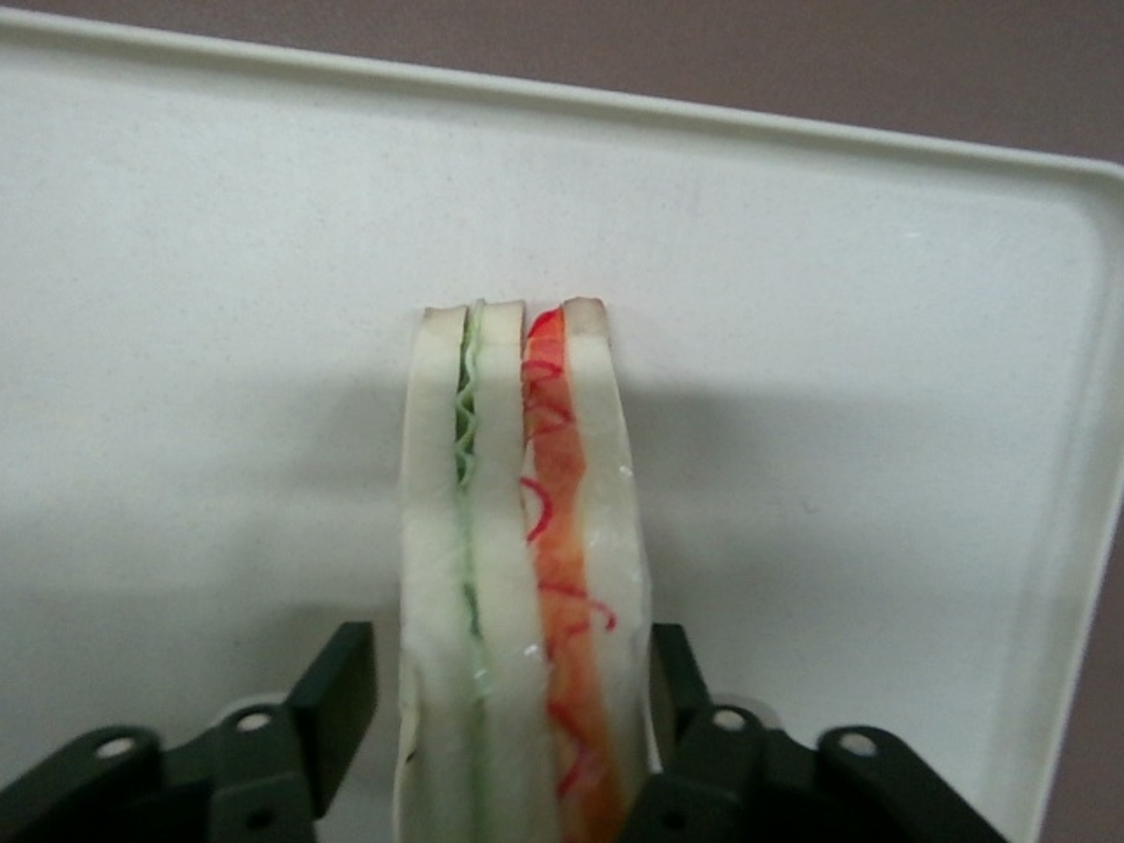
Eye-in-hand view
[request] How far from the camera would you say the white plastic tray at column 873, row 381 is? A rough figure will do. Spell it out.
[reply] two hundred three millimetres
